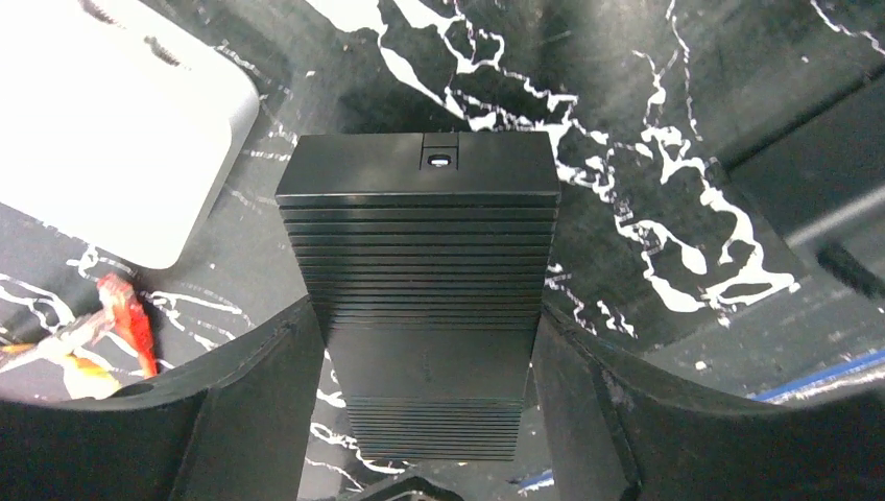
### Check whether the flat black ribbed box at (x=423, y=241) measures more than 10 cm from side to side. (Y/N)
N

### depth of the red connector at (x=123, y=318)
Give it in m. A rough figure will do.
~0.18 m

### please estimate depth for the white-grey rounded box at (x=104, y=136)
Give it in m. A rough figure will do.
~0.12 m

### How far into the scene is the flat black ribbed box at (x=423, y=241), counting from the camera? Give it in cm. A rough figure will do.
~11 cm

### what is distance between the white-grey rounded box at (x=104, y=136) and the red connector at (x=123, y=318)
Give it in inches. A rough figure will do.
~4 in

